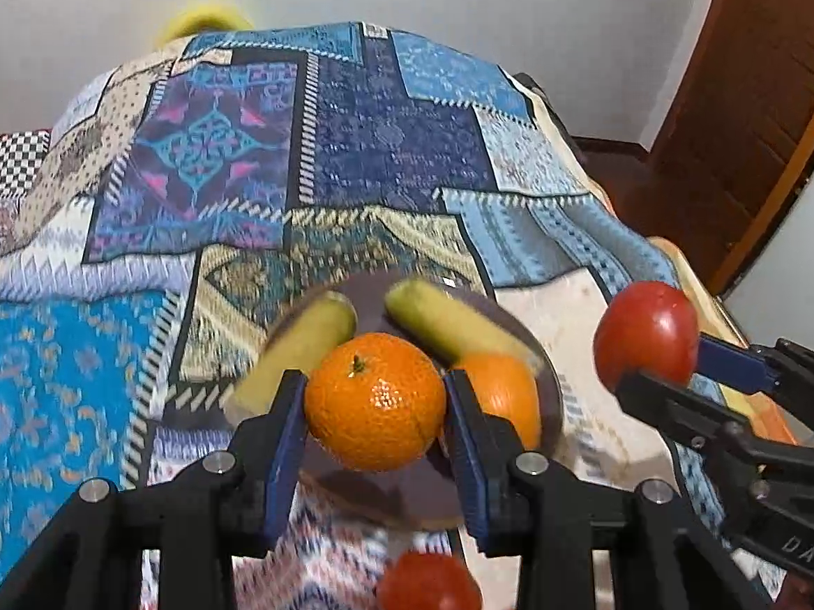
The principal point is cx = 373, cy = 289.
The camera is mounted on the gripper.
- What is the camera-relative position of the mandarin, in cm, with the axes x right, y down, z forward?
= (-0.1, 3.2, 9.7)
